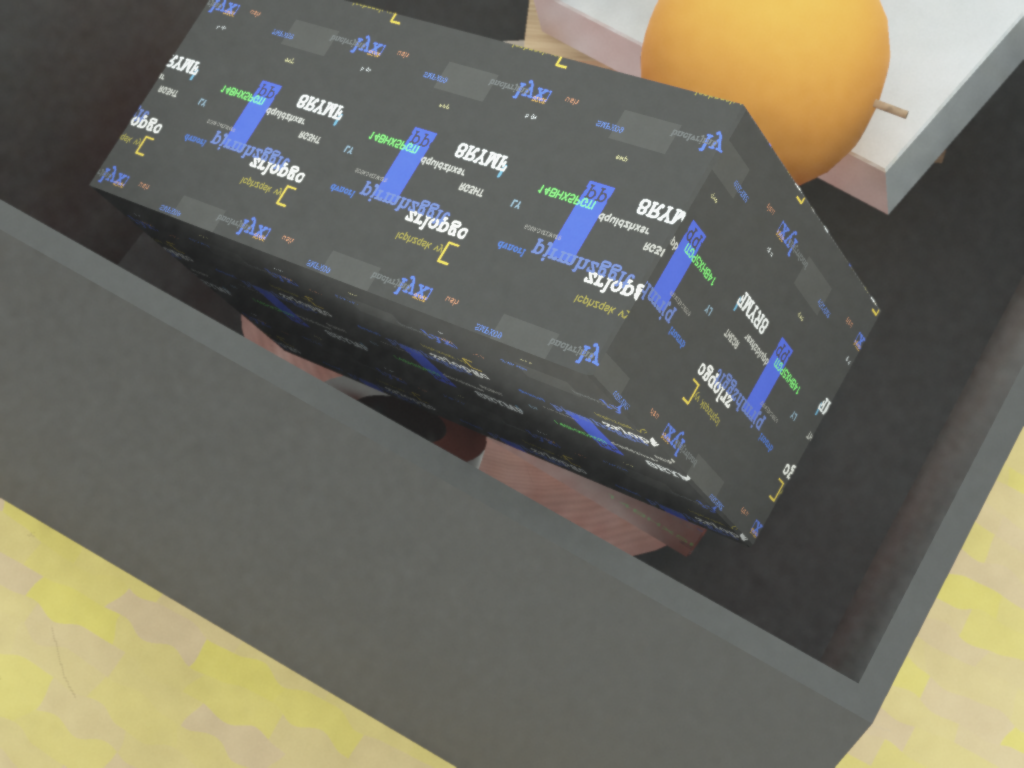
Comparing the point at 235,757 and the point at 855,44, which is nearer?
the point at 855,44

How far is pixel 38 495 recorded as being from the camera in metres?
0.671

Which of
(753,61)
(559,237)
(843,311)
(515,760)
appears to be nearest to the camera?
(559,237)

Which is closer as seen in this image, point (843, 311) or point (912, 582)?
point (912, 582)

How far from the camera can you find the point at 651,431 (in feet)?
1.501

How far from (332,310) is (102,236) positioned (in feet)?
0.721

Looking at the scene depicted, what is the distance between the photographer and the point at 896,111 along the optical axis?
596 mm

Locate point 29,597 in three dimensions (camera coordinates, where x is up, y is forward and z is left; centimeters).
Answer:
(-7.2, 68.5, 16.2)

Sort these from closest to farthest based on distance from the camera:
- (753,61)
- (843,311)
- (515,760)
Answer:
(843,311), (753,61), (515,760)

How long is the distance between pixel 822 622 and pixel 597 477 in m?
0.199

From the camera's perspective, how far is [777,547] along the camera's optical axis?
712 millimetres

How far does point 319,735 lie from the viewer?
2.207 feet

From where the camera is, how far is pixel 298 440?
1.658ft

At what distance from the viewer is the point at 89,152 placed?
0.665 meters

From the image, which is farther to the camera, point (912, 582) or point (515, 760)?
point (515, 760)

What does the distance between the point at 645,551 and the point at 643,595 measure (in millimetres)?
222

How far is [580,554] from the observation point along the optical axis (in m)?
0.472

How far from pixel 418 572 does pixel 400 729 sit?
148 millimetres

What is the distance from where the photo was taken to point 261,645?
676mm

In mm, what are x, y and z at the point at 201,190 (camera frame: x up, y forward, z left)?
(49, 517, 79)

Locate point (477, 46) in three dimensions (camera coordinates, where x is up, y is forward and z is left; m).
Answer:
(0.082, 0.494, 0.008)

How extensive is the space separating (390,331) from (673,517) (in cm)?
15.2

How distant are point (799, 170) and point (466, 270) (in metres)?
0.166
